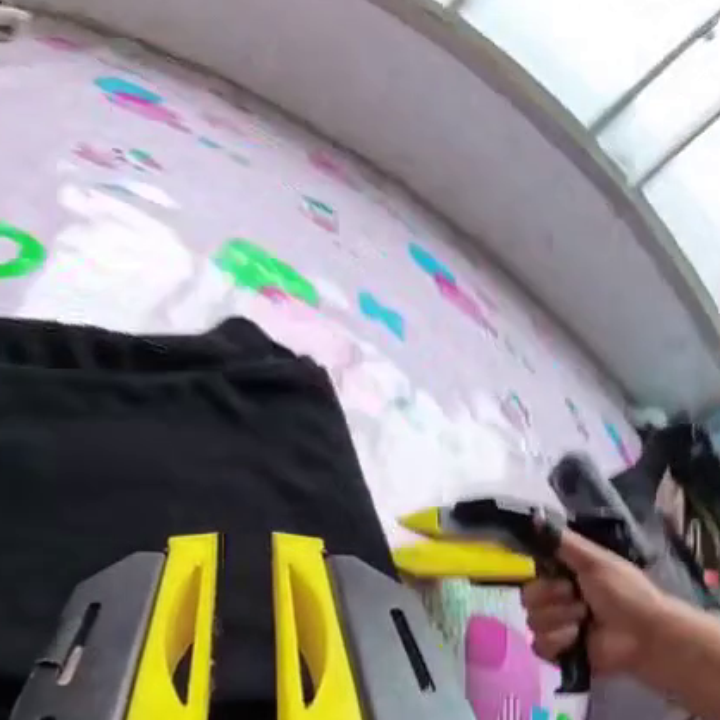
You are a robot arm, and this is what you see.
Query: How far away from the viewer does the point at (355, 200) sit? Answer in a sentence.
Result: The distance between the camera and the point at (355, 200) comes out to 1085 mm.
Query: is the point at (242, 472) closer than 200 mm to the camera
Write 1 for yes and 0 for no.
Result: 0
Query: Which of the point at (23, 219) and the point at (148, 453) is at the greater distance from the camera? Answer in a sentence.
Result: Of the pair the point at (23, 219) and the point at (148, 453), the one farther out is the point at (23, 219).
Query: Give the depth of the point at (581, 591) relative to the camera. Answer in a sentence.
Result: The point at (581, 591) is at a depth of 296 mm.
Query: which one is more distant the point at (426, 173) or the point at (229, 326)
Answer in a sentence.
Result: Out of the point at (426, 173) and the point at (229, 326), the one further from the camera is the point at (426, 173).
